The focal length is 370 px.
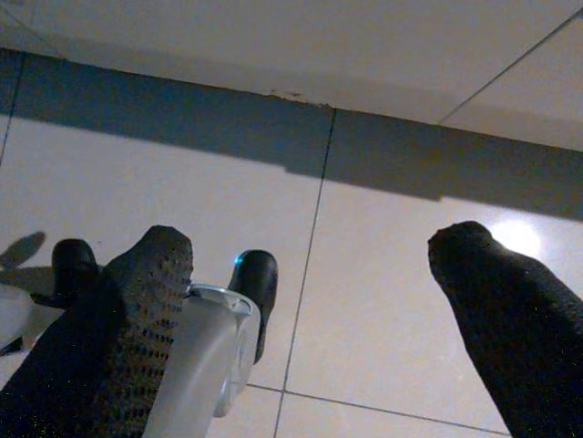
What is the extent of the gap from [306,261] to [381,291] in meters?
0.135

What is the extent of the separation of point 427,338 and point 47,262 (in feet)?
2.206

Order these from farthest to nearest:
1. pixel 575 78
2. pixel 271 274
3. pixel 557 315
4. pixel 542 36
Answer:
pixel 271 274 > pixel 575 78 > pixel 542 36 > pixel 557 315

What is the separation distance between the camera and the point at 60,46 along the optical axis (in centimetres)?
54.3

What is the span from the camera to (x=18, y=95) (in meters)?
0.657

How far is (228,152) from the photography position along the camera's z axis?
639 millimetres

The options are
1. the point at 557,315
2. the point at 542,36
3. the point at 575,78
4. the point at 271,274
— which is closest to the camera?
the point at 557,315

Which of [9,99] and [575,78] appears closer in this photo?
[575,78]

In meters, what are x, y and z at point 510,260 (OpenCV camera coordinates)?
(0.045, 0.010, 0.075)

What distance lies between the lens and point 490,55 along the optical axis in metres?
0.362

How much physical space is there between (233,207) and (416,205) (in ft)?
1.029

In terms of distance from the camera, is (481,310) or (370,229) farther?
(370,229)

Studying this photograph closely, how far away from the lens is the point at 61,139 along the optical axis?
0.654m

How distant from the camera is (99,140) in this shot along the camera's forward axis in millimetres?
650

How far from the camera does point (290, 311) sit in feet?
2.027

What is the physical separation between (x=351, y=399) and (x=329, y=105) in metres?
0.480

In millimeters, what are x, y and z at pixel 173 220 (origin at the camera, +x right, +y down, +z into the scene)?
(-207, 14, 637)

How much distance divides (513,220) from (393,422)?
0.392 metres

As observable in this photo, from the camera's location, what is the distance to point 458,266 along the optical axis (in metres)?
0.086

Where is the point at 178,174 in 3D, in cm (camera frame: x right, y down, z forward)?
(-19.9, -6.6, 64.2)

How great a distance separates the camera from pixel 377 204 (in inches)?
24.51
